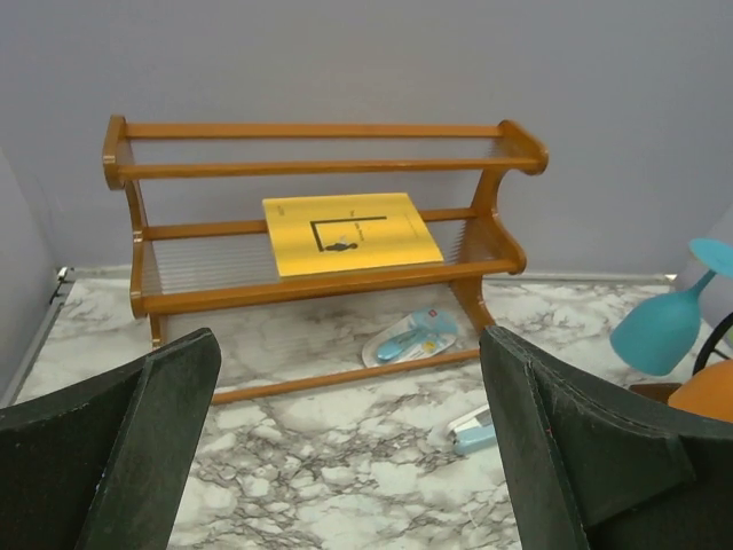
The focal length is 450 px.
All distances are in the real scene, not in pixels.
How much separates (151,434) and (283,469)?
459mm

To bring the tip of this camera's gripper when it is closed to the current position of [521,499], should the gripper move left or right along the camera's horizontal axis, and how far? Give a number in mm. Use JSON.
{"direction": "right", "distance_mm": 46}

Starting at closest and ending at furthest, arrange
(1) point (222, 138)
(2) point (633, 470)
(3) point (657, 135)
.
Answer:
(2) point (633, 470), (1) point (222, 138), (3) point (657, 135)

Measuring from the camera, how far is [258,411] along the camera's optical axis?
571 millimetres

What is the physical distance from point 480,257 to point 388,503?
359 millimetres

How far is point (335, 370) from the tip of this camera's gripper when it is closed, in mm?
498

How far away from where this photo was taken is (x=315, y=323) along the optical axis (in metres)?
0.69

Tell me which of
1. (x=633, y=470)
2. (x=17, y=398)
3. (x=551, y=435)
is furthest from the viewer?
(x=17, y=398)

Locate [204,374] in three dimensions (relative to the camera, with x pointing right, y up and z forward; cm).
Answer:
(-5.0, -2.8, 13.5)

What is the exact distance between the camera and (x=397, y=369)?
2.054 feet

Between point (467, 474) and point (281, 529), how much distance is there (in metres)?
0.23

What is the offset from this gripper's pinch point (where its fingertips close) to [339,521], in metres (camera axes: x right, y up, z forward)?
(-0.027, -0.244, 0.337)

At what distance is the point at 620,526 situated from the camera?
71 mm

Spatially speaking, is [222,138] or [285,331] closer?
[222,138]

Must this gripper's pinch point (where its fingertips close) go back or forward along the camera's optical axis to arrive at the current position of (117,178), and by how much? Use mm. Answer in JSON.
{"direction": "forward", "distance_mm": 262}

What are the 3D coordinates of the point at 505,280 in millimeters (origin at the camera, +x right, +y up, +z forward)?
(253, 2, 843)

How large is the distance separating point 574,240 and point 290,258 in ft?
1.85

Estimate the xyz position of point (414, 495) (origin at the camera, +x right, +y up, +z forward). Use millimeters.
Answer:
(50, -249, 520)

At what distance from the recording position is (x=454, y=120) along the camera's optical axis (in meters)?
0.65

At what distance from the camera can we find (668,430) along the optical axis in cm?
6.3

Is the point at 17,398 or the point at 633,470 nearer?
the point at 633,470

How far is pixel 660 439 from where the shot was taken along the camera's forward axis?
5.9 centimetres

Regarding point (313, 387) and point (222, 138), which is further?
point (313, 387)

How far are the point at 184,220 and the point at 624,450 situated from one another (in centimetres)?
69.1

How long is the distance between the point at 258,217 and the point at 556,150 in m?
0.47

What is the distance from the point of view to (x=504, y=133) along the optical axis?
606 millimetres

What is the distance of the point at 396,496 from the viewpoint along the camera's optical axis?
516mm
